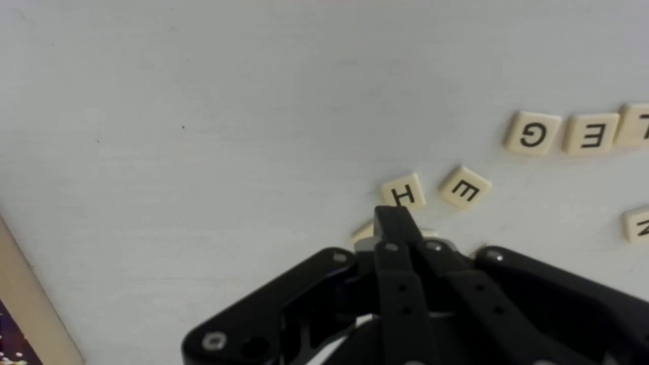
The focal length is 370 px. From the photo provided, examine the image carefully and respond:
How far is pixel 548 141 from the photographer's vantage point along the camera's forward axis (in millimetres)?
171

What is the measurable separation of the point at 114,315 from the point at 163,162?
0.132 m

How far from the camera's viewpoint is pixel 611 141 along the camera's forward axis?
17.0 centimetres

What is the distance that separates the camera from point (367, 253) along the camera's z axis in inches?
5.25

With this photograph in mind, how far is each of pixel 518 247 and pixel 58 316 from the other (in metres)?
0.303

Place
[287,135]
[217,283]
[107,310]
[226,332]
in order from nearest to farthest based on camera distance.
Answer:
[226,332] → [287,135] → [217,283] → [107,310]

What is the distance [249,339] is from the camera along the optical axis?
0.284ft

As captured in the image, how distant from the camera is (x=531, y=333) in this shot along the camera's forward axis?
78 millimetres

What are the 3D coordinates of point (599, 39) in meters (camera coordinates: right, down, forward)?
(0.110, -0.059, 0.150)

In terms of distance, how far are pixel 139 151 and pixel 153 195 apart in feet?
0.087

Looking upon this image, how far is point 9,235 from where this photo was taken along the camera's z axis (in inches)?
8.87

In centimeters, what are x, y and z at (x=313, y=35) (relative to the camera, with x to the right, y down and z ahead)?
(-0.6, -6.3, 15.6)

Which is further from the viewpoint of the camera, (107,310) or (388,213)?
(107,310)

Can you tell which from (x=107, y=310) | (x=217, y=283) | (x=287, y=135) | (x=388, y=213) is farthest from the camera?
(x=107, y=310)

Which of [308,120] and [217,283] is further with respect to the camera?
[217,283]

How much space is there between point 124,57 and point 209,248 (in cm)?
10.9

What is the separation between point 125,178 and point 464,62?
0.176m

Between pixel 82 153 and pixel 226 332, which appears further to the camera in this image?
pixel 82 153

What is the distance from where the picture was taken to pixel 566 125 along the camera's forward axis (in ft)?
0.554

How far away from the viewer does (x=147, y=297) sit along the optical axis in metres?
0.242

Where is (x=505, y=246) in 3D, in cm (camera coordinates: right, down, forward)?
(9.7, 3.3, 20.2)

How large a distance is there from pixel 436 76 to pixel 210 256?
15.8 cm

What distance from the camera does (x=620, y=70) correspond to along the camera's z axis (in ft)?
0.511
